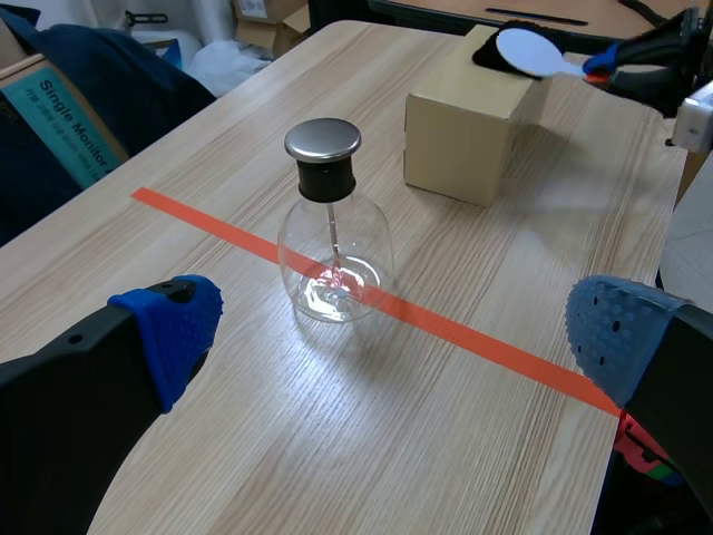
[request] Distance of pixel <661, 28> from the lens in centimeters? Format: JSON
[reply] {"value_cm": 36.8}
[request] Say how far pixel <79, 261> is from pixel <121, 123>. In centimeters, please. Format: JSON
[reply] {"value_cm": 23.5}
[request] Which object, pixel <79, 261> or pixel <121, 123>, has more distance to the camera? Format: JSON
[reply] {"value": "pixel <121, 123>"}
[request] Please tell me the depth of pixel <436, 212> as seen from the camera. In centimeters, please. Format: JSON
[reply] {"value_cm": 44.8}
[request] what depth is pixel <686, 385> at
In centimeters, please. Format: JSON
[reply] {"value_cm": 7.6}
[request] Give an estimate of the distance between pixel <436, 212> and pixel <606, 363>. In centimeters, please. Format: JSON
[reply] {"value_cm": 36.5}
